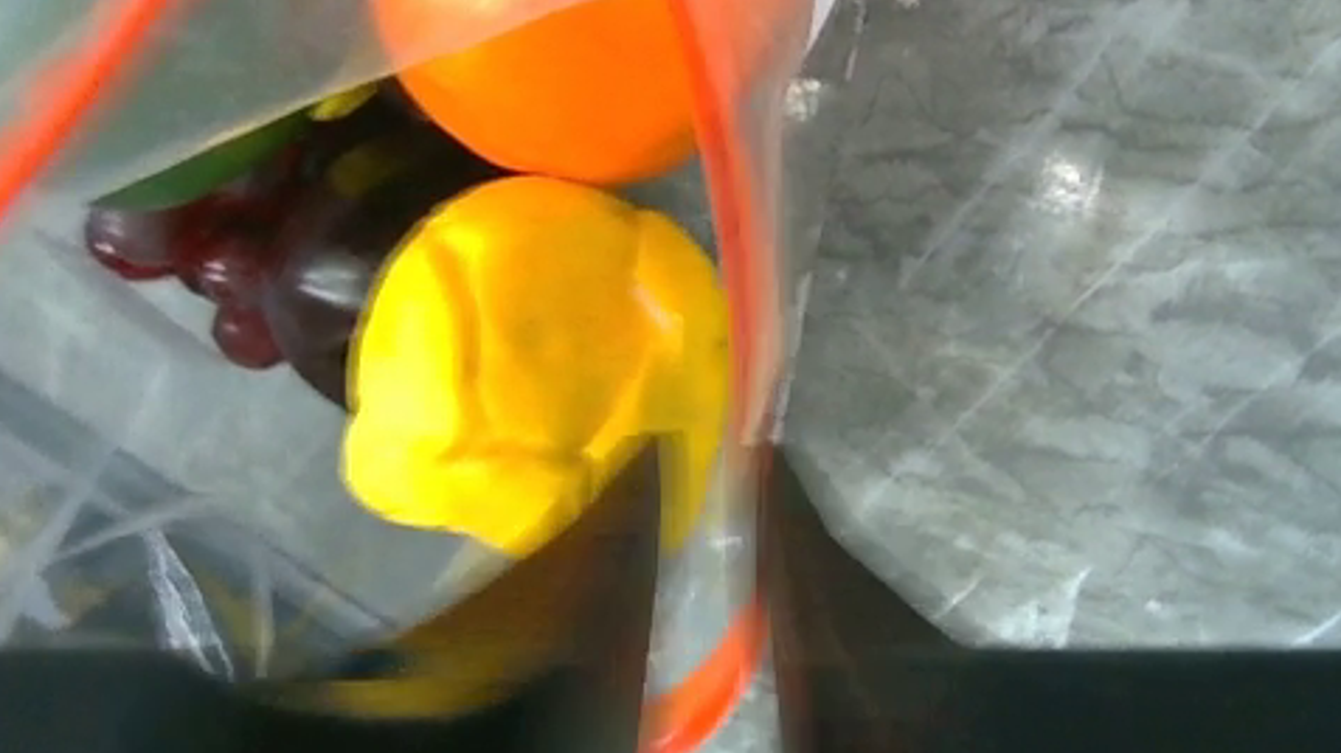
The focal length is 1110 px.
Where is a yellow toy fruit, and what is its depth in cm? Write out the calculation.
Position in the image: (543, 327)
Edge pixels: (494, 547), (593, 192)
Size in the image = sqrt((593 - 494)**2 + (547 - 192)**2) = 369 px
Real size ~ 5.8 cm
Depth = focal length * real size / size in the image = 1110 * 5.8 / 369 = 17.4 cm
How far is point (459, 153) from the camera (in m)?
0.23
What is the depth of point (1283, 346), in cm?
20.0
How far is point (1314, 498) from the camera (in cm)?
20.7
